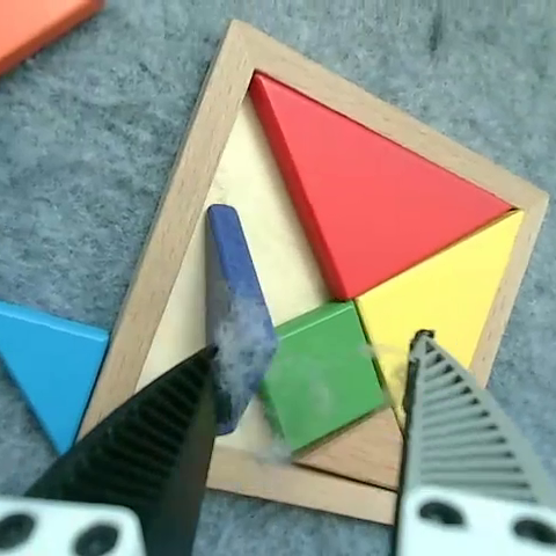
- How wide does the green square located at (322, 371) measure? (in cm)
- 3.7 cm wide.
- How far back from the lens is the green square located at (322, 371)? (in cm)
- It's roughly 15.6 cm from the lens.
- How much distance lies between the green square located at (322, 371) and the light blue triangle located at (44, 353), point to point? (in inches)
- Estimated: 3.0 in.
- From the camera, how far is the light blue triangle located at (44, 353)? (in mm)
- 130 mm from the camera.
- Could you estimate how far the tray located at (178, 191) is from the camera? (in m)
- Somewhere near 0.140 m.
